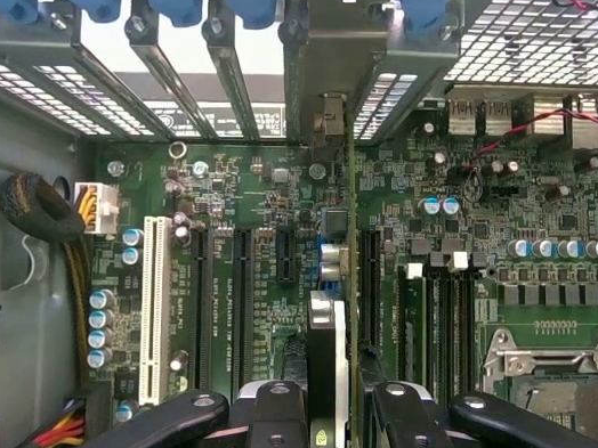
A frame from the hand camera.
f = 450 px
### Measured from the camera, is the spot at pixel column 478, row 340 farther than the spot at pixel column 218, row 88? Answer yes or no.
Yes

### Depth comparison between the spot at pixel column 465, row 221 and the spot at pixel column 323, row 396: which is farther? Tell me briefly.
Looks like the spot at pixel column 465, row 221.

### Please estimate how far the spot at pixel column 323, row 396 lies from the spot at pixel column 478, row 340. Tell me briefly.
Best guess: 12.7 centimeters.

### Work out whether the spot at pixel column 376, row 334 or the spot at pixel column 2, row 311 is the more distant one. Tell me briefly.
The spot at pixel column 376, row 334 is further away.

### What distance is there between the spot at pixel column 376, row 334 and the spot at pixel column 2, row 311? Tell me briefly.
It comes to 15.7 centimeters.

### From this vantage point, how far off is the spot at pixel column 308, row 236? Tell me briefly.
The spot at pixel column 308, row 236 sits about 22.4 centimeters away.

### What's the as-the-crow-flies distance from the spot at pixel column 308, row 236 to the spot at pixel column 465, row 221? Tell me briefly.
Approximately 7.9 centimeters.

